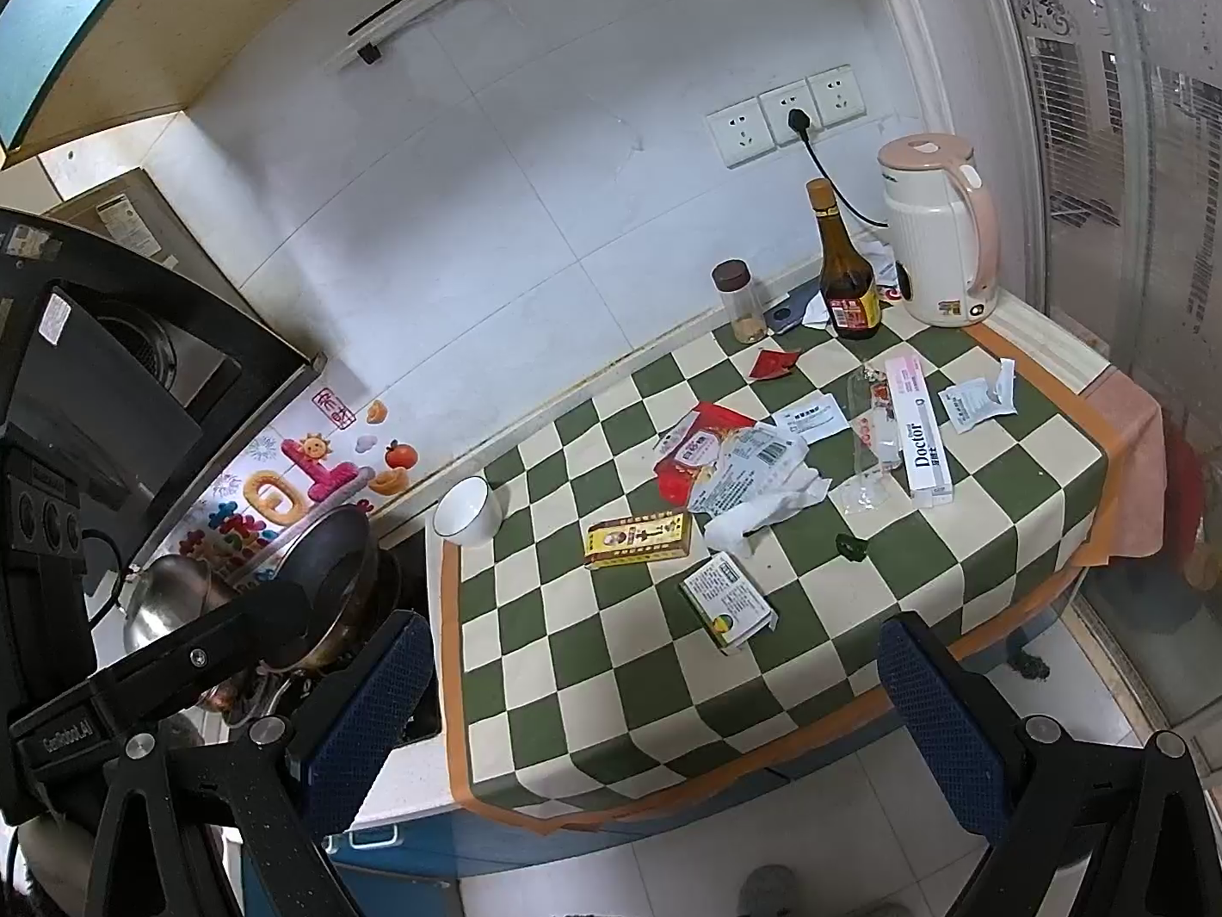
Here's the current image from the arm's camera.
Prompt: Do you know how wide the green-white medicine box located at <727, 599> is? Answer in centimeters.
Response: ~6.3 cm

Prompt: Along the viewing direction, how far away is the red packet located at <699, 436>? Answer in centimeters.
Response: ~72.5 cm

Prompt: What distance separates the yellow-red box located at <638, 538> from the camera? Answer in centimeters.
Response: ~65.9 cm

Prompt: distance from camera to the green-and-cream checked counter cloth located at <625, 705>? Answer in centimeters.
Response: ~53.3 cm

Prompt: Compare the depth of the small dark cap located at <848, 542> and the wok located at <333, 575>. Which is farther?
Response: the wok

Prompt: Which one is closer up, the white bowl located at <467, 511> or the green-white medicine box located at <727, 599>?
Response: the green-white medicine box

